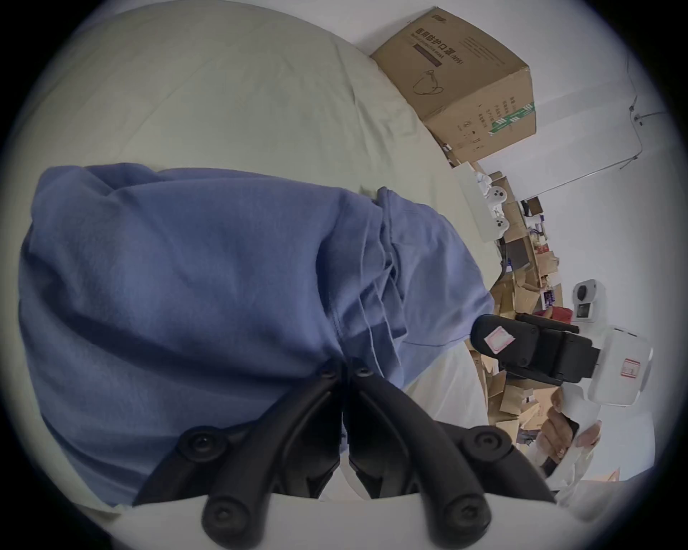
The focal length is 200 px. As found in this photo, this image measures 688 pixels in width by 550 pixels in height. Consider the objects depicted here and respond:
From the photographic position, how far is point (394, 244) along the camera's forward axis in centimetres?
16.4

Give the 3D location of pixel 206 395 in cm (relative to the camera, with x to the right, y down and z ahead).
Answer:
(-7.0, 6.0, 7.6)

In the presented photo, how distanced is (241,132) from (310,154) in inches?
2.52

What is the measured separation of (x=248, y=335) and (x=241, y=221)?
58mm

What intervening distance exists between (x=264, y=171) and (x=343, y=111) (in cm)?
18.4

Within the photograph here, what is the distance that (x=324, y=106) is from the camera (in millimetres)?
194

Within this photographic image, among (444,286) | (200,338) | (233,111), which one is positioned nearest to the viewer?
(200,338)

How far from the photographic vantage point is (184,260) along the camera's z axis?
0.079 m

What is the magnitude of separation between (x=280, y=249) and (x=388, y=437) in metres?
0.098

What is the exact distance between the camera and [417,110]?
0.554 metres

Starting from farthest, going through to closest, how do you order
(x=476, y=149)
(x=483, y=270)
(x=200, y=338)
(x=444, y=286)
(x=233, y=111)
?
(x=476, y=149), (x=483, y=270), (x=444, y=286), (x=233, y=111), (x=200, y=338)

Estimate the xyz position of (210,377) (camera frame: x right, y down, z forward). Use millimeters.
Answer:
(-68, 52, 81)

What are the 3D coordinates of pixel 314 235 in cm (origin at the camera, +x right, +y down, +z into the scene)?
(-1.7, -2.4, 11.7)

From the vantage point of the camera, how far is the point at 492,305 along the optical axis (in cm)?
22.0

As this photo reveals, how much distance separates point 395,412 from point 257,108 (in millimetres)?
233

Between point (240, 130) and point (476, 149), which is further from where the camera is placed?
point (476, 149)

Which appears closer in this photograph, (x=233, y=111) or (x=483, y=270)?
(x=233, y=111)

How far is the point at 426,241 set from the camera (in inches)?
7.71

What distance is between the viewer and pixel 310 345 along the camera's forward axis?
10.4cm

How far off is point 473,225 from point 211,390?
670 millimetres

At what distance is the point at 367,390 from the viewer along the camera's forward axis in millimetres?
73

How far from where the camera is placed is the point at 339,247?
0.406 ft

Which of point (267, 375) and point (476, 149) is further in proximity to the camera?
point (476, 149)
